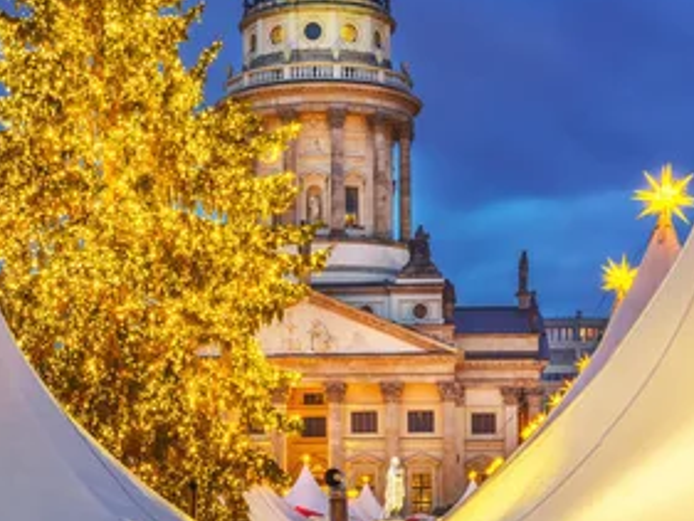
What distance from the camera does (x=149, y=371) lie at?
26.8 meters

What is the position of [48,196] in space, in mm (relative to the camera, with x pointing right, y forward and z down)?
(-4271, 27150, -917)

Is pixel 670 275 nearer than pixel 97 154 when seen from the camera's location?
Yes

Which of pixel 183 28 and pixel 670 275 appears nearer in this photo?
pixel 670 275

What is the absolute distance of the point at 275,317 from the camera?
3025cm

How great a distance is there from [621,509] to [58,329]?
15.7m

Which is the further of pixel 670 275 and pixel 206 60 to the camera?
pixel 206 60

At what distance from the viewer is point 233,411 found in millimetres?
30130

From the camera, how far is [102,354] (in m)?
26.6

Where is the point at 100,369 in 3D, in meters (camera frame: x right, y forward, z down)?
(-3.43, 26.46, 1.51)

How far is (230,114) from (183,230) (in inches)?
104

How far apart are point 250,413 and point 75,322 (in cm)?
374

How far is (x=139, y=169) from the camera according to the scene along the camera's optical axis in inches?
1068

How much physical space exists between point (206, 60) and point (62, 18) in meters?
3.22

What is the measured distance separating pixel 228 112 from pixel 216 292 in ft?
10.6

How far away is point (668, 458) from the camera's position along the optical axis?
12.0 metres

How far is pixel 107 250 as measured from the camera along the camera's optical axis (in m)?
26.5

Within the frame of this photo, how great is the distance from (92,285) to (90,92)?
9.54 feet

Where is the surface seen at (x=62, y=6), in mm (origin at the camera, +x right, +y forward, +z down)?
(-4101, 27401, -3678)

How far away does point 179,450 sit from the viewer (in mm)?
27230

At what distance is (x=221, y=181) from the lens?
91.6 ft
